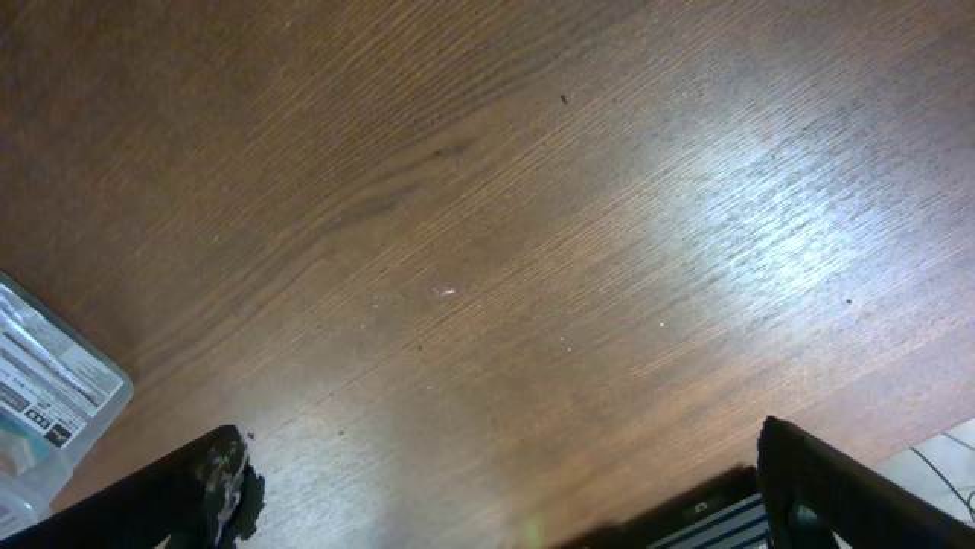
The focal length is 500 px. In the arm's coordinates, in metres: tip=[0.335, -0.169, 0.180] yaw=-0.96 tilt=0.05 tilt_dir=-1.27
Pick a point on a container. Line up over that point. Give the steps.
Container: pixel (66, 388)
Where the gripper would land: (469, 187)
Gap right in the picture ≈ -0.220 m
Gap up in the picture ≈ -0.098 m
Picture right, in the arm's axes = (cos(yaw), sin(yaw)) = (cos(-0.96), sin(-0.96)) = (0.574, -0.819)
Picture up, in the arm's axes = (-sin(yaw), cos(yaw)) = (0.819, 0.574)
Move = gap right * picture right + gap up * picture up = -0.220 * (0.574, -0.819) + (-0.098) * (0.819, 0.574) = (-0.207, 0.124) m
Target = tip + move = (0.335, -0.169) + (-0.207, 0.124) = (0.128, -0.045) m
Distance to move = sqrt((-0.207)^2 + 0.124^2) = 0.241 m
Already lined up (within 0.02 m)? 0.241 >= 0.02, so no
